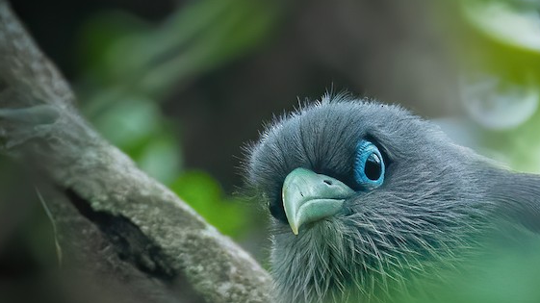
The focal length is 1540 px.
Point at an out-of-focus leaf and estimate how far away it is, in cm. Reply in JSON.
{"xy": [175, 40], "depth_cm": 37.8}
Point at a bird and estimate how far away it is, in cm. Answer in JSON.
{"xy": [384, 223], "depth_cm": 39.1}
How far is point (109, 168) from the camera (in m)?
0.33
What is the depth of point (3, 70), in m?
0.33
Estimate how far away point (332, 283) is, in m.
0.40
